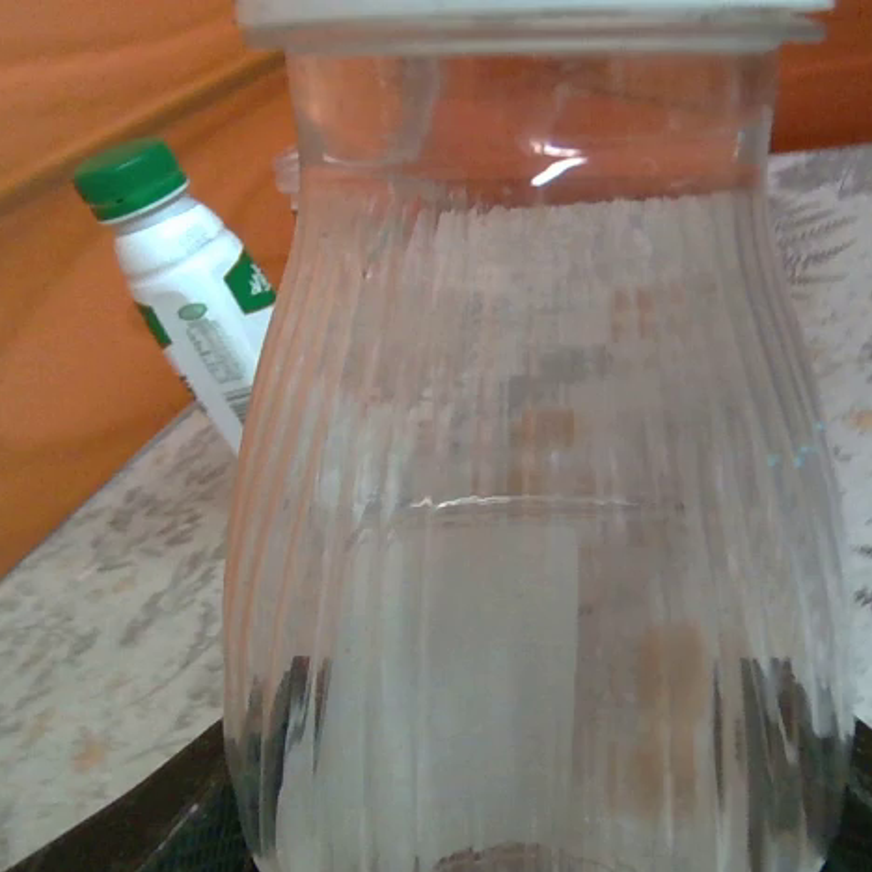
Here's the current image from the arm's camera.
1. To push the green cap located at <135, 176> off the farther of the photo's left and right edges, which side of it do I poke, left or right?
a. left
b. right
a. left
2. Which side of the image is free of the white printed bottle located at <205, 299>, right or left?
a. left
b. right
b. right
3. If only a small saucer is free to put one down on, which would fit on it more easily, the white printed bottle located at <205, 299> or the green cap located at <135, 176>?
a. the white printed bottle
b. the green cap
b. the green cap
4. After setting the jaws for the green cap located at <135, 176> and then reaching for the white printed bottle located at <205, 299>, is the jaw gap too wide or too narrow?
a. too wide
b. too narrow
b. too narrow
